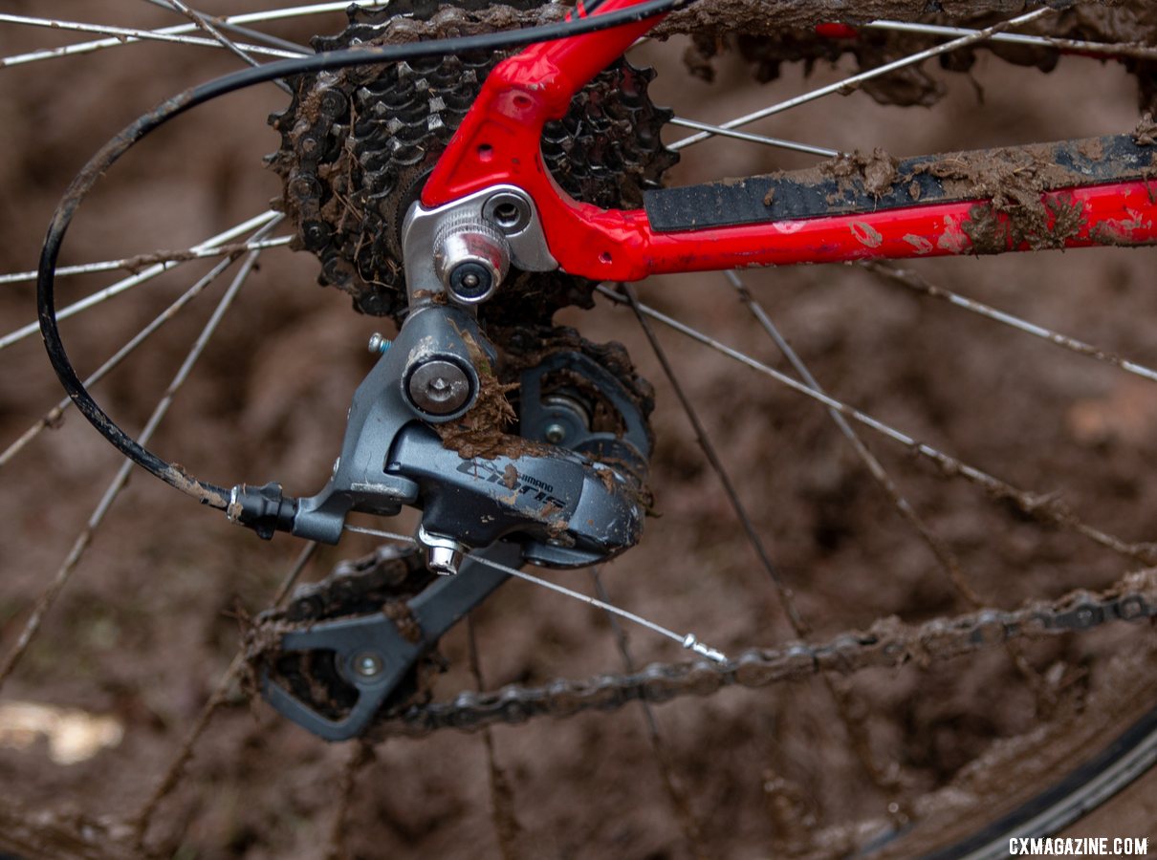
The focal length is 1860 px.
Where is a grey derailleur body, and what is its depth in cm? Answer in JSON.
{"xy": [459, 483], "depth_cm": 42.3}
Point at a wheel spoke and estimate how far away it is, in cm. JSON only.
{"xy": [773, 569], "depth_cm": 56.0}
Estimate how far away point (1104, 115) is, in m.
0.721
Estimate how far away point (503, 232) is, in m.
0.426
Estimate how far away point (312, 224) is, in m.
0.448
